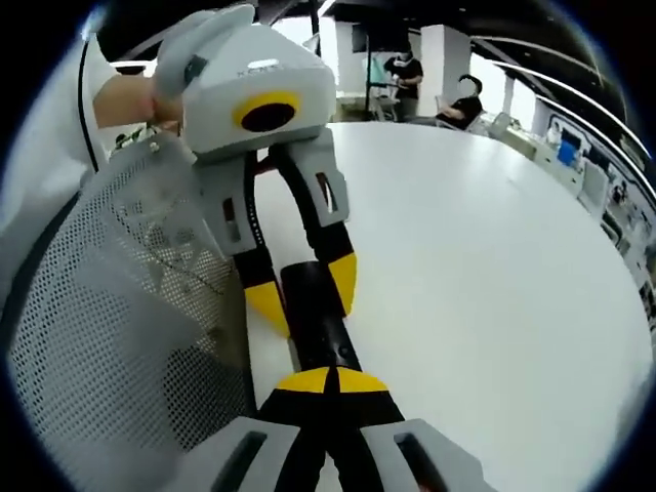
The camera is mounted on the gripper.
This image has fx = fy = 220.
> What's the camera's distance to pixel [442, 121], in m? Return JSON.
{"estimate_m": 1.457}
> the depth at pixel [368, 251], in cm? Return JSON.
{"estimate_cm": 21.3}
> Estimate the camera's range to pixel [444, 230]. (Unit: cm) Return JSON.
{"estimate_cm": 23.5}
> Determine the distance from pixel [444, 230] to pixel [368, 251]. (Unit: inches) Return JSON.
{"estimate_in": 4.2}
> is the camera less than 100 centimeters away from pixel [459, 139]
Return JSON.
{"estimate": true}
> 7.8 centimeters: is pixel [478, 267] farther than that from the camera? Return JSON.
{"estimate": true}
